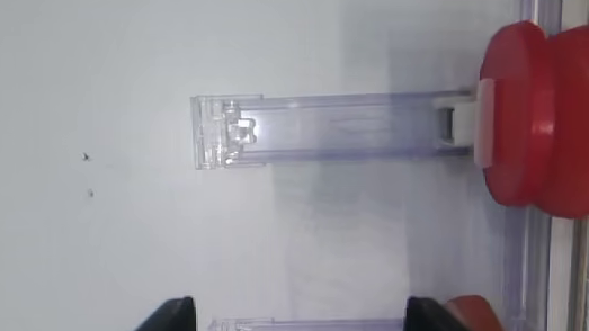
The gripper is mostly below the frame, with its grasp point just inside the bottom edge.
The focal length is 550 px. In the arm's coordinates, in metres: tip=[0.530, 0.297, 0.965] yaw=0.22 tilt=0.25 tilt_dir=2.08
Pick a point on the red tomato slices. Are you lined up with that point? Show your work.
Red tomato slices: at (559, 117)
Where the gripper would land: (317, 196)
Gap right in the picture ≈ 0.097 m
Gap up in the picture ≈ 0.042 m
Picture right, in the arm's axes = (cos(yaw), sin(yaw)) = (cos(0.22), sin(0.22)) = (0.976, 0.218)
Picture up, in the arm's axes = (-sin(yaw), cos(yaw)) = (-0.218, 0.976)
Move = gap right · picture right + gap up · picture up = 0.097 · (0.976, 0.218) + 0.042 · (-0.218, 0.976) = (0.086, 0.062) m
Target = tip + move = (0.530, 0.297) + (0.086, 0.062) = (0.616, 0.359) m
Length of the move = √(0.086² + 0.062²) = 0.106 m
Lined up (within 0.02 m)? 0.106 ≥ 0.02, so no
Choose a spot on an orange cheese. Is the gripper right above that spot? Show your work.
Orange cheese: at (481, 323)
Where the gripper would land: (317, 196)
Gap right in the picture ≈ 0.073 m
Gap up in the picture ≈ -0.047 m
Picture right, in the arm's axes = (cos(yaw), sin(yaw)) = (cos(0.22), sin(0.22)) = (0.976, 0.218)
Picture up, in the arm's axes = (-sin(yaw), cos(yaw)) = (-0.218, 0.976)
Move = gap right · picture right + gap up · picture up = 0.073 · (0.976, 0.218) + (-0.047) · (-0.218, 0.976) = (0.081, -0.030) m
Target = tip + move = (0.530, 0.297) + (0.081, -0.030) = (0.611, 0.267) m
Length of the move = √(0.081² + (-0.030)²) = 0.086 m
Lined up (within 0.02 m)? 0.086 ≥ 0.02, so no
